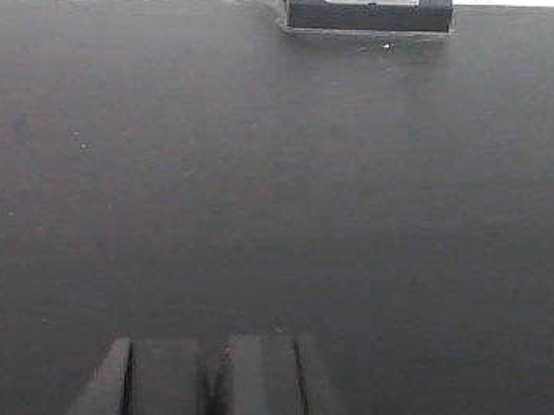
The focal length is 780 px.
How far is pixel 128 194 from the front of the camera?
17.54 inches

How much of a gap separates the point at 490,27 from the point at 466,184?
319mm

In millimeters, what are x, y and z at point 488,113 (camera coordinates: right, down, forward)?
(152, -68, 575)

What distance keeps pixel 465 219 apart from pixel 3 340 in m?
0.26

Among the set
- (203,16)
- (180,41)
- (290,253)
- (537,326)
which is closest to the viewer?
(537,326)

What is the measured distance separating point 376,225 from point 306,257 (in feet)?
0.17

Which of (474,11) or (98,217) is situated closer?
(98,217)

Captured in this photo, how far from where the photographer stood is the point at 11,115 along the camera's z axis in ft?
1.73

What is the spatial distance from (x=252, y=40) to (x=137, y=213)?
1.002 ft

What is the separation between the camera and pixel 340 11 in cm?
70.8

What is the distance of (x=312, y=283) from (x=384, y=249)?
5.2 centimetres

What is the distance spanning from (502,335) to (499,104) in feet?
0.91

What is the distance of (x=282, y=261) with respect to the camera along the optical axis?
396 millimetres

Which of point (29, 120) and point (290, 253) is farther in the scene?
point (29, 120)

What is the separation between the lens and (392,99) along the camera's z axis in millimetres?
590

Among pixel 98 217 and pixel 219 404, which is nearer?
pixel 219 404

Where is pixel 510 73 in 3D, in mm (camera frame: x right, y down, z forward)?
(188, -109, 648)

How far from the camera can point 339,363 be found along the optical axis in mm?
332

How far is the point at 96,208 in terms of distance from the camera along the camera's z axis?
1.407 feet

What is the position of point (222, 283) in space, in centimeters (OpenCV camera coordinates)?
(-2.6, 3.7, 37.6)

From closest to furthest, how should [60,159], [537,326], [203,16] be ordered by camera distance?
[537,326] < [60,159] < [203,16]

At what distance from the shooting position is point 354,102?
0.58m

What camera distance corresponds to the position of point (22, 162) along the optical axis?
46.9 centimetres
